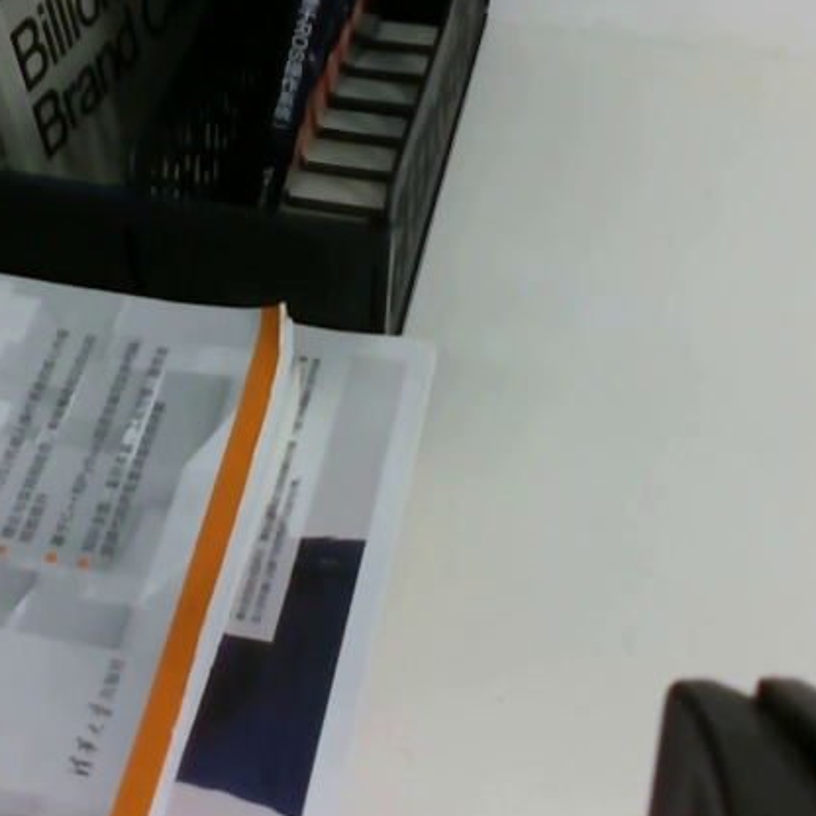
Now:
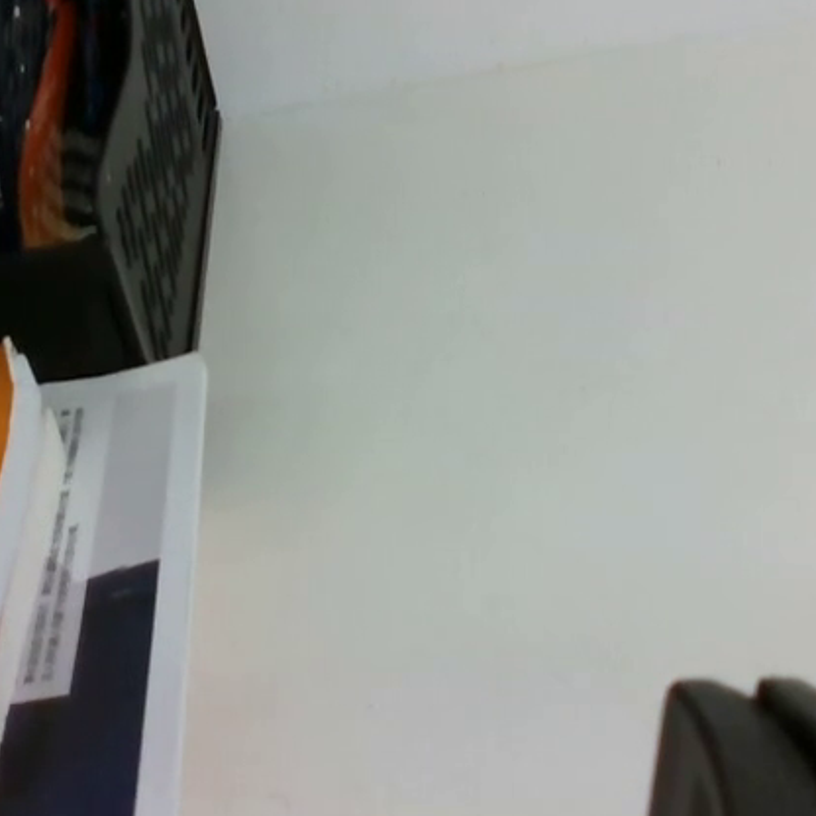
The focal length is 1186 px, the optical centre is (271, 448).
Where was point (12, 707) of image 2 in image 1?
[224, 637]
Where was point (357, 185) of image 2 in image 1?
[603, 147]
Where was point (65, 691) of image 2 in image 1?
[270, 637]
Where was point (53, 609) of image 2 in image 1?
[268, 556]
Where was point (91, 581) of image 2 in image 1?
[304, 540]
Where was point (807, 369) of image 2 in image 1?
out of view
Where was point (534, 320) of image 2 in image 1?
[734, 358]
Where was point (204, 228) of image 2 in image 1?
[446, 151]
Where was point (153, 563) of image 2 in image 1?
[360, 543]
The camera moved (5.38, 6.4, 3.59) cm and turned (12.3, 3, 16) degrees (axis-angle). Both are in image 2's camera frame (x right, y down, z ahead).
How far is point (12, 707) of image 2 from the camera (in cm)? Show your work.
Same point in image 1: (224, 637)
Lens distortion: small
Corrected for the turn = (224, 637) rotated by (-12.3, -3, -16) degrees = (252, 924)
Disparity in x = 252 − 12 = 240 px
Pixels from centre = 252 − 271 = -19 px
Depth = (focal length × move right − pixels from centre × move ahead) / disparity = (1186 × 5.38 − (-19) × 3.59) / 240 = (6380.68 − (-68.21)) / 240 = 6448.89 / 240 = 26.9 cm
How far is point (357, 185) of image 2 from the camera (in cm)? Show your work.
Same point in image 1: (603, 147)
Lens distortion: small
Corrected for the turn = (603, 147) rotated by (-12.3, -3, -16) degrees = (470, 340)
Disparity in y = 340 − 185 = 155 px
Pixels from centre = 340 − 448 = -108 px
Depth = (focal length × move down − pixels from centre × move ahead) / disparity = (1186 × 6.4 − (-108) × 3.59) / 155 = (7590.4 − (-387.72)) / 155 = 7978.12 / 155 = 51.5 cm
